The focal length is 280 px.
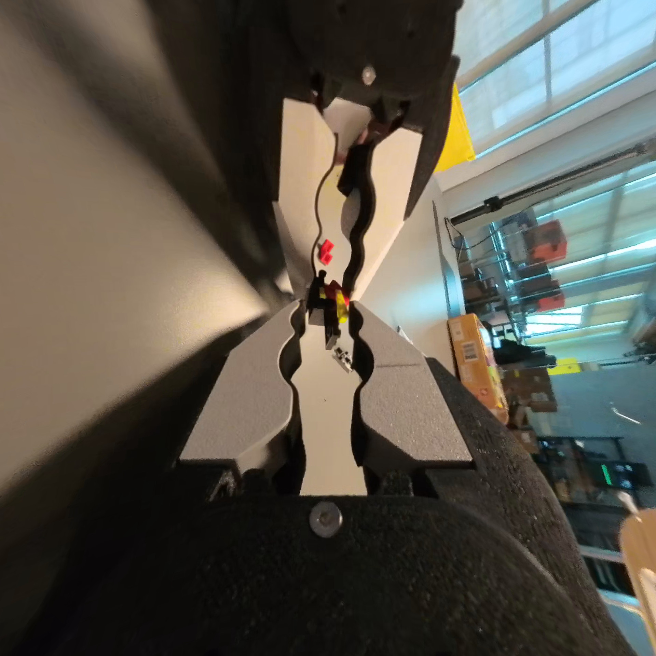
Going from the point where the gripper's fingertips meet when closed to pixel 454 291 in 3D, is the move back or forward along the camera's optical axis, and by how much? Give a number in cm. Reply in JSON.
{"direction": "forward", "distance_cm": 46.3}

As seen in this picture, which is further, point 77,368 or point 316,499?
point 77,368

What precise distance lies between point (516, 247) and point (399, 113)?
3.749 m

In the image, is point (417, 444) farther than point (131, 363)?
No

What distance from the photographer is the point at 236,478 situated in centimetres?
6.4

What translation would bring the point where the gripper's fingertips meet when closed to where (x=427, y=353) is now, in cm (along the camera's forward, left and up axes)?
(21.2, -13.2, -4.7)

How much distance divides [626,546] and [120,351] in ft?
1.725

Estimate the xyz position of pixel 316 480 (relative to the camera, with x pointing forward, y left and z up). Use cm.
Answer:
(15.6, 0.6, -8.6)

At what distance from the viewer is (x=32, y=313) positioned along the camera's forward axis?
0.080m

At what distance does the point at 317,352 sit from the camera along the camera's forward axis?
0.596 ft

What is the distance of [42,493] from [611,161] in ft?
3.343

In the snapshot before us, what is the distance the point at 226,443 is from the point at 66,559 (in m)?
0.058

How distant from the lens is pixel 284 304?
165 millimetres

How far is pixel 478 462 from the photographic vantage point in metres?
0.063

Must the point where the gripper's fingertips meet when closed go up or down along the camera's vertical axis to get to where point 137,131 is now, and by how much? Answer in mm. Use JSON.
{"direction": "up", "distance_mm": 70}

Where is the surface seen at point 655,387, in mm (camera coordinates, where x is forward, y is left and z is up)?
(4331, -5159, -933)

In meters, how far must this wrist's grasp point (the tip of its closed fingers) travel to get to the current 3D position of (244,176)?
0.090

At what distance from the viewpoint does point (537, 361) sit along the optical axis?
11.327 ft

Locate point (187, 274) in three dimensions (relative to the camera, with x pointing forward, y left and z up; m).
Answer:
(0.121, 0.062, 0.023)

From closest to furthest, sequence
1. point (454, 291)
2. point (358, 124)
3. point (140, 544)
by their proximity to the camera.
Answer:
point (140, 544) → point (358, 124) → point (454, 291)

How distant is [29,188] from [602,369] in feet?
22.376

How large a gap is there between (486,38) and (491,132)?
782 mm

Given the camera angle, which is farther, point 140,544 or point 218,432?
point 218,432

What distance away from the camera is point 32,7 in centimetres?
9.6

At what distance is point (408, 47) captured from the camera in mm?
116

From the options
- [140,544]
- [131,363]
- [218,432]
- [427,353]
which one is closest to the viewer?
[140,544]

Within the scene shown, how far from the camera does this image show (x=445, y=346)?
44.5 centimetres
